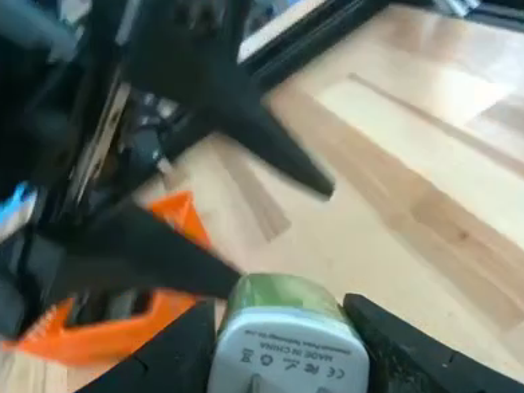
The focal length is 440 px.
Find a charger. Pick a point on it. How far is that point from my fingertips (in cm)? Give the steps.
Where the fingertips would meet: at (281, 318), depth ≈ 11.0 cm
Charger: at (290, 364), depth ≈ 8.0 cm
Forward = object depth − fingertip depth = 8.0 − 11.0 = -3.0 cm
Right of the fingertips ≈ -0.1 cm
Down from the fingertips ≈ 0.3 cm
Straight-line distance = √(forward² + right² + down²) = √((-3.0)² + (-0.1)² + 0.3²) = 3.0 cm
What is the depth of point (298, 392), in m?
0.081
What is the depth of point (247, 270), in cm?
32.3
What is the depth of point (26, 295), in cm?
16.0
